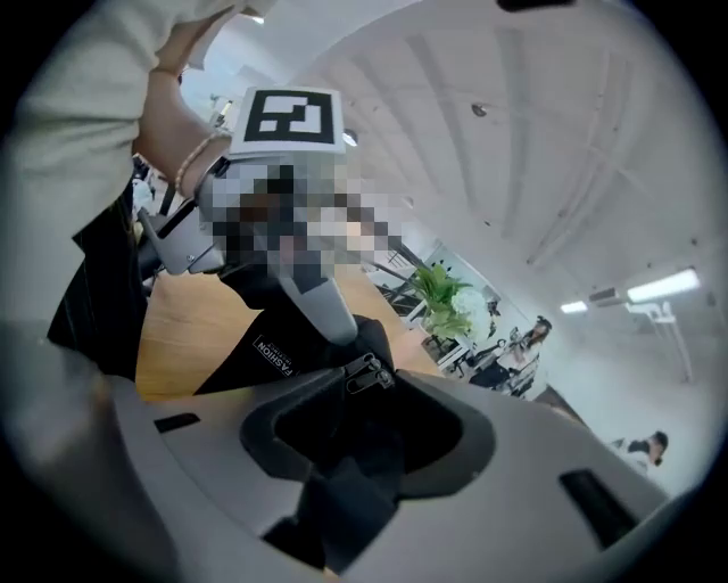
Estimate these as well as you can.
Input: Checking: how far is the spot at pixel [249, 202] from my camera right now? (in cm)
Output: It's 9.7 centimeters away.
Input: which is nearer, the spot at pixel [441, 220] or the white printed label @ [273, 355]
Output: The white printed label @ [273, 355] is in front.
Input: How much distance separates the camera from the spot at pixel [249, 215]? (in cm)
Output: Approximately 10.1 centimeters.
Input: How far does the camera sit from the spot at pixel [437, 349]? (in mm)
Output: The depth is 3228 millimeters.
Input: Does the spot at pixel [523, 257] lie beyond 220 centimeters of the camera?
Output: Yes.
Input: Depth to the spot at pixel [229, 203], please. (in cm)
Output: The depth is 9.0 centimeters.
